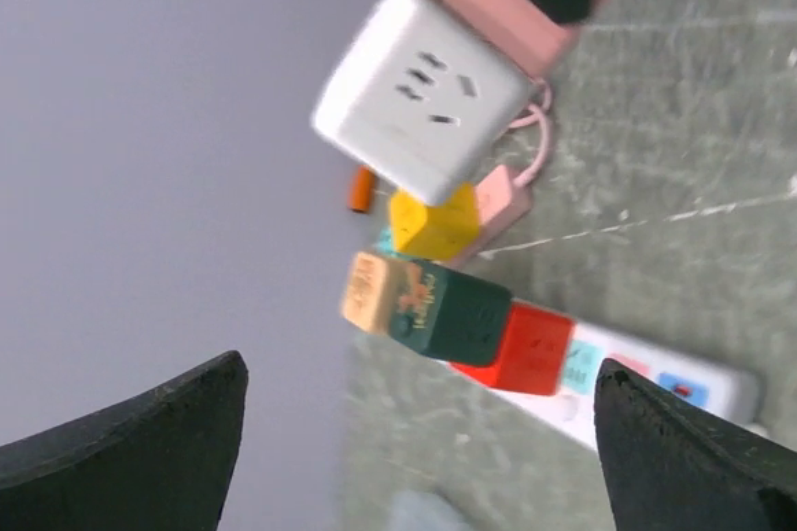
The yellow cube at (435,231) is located 39.0 cm from the end effector's fingertips.
